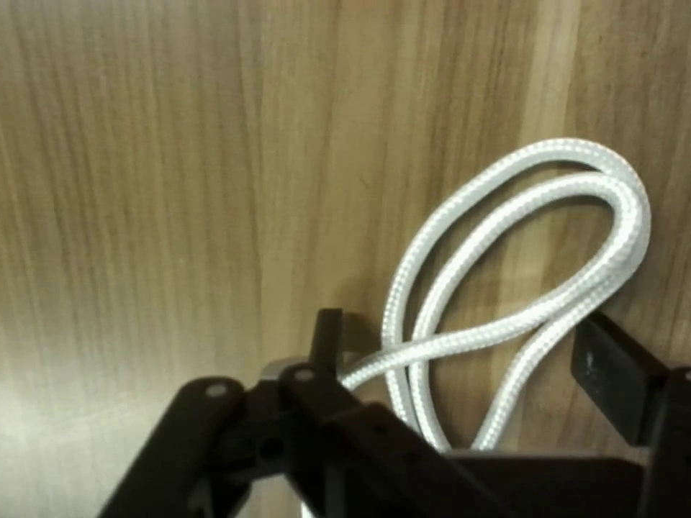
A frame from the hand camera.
More than 10 inches between the camera and the point at (190, 157)? (Y/N)
Answer:
N
Where along the depth axis is the point at (668, 285), counting from the camera? A rough figure will do.
Answer:
6 inches
What depth would a depth sensor at the camera report for the point at (310, 76)? A rough figure will do.
Answer:
6 inches
